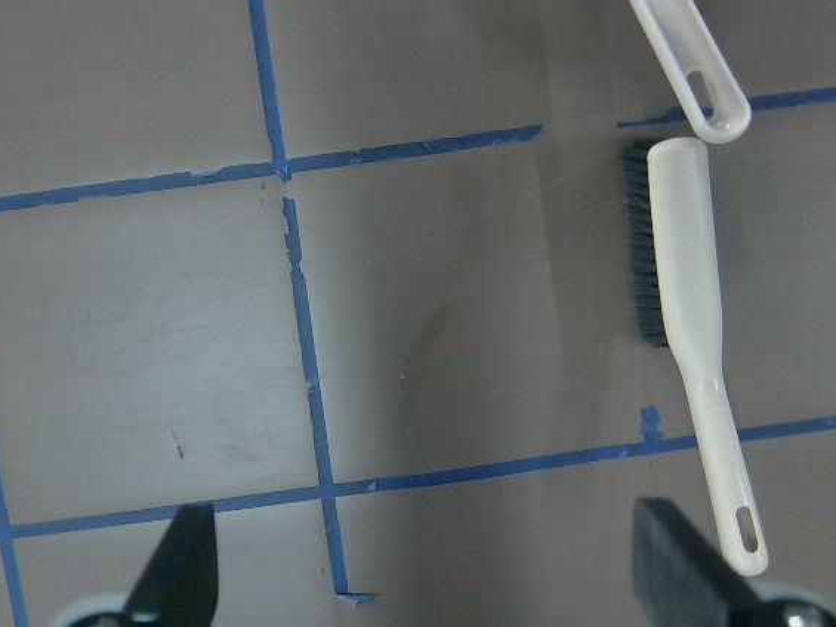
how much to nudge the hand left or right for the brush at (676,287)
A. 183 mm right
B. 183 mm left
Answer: A
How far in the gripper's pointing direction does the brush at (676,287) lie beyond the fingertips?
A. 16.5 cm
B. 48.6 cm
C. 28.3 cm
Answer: C
